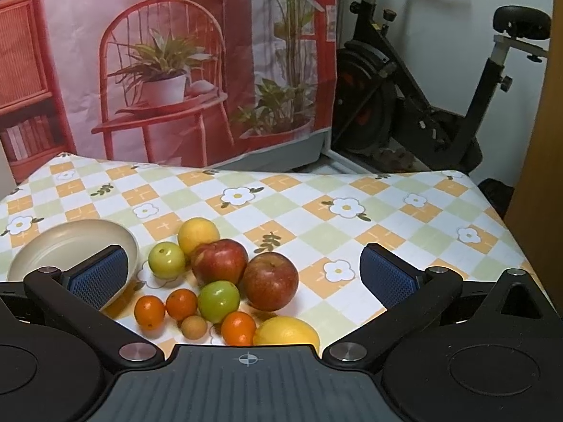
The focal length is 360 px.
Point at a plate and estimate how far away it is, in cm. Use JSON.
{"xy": [67, 244], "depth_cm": 48.4}
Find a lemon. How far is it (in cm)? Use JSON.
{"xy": [277, 331], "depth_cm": 30.6}
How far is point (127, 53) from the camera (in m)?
0.957
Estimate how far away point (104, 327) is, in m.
0.063
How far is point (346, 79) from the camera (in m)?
1.453
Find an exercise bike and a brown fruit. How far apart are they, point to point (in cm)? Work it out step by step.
Exercise bike: pixel (381, 104), depth ~ 135.5 cm
Brown fruit: pixel (269, 283), depth ~ 35.7 cm
Difference in the image plane ~ 63.9 cm
Depth difference = 135.5 - 35.7 = 99.8 cm
Total distance = sqrt(difference in the image plane**2 + depth difference**2) = sqrt(63.9**2 + 99.8**2) = 118.5 cm
